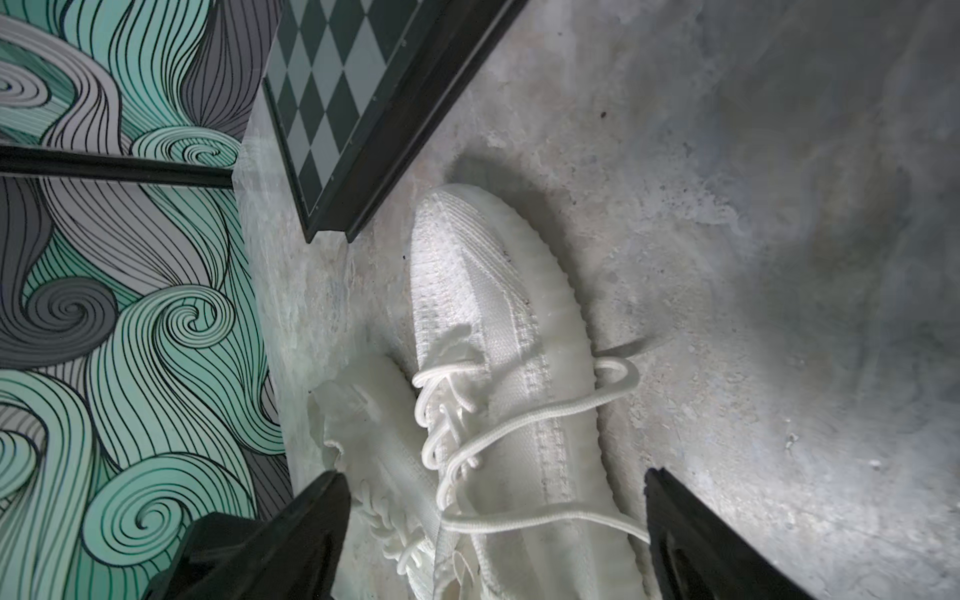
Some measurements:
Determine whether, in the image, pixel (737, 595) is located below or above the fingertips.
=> below
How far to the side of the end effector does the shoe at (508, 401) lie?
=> right 0.8 cm
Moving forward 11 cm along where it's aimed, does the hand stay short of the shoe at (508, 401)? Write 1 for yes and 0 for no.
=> 0
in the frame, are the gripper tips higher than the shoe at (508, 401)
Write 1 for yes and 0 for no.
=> 0
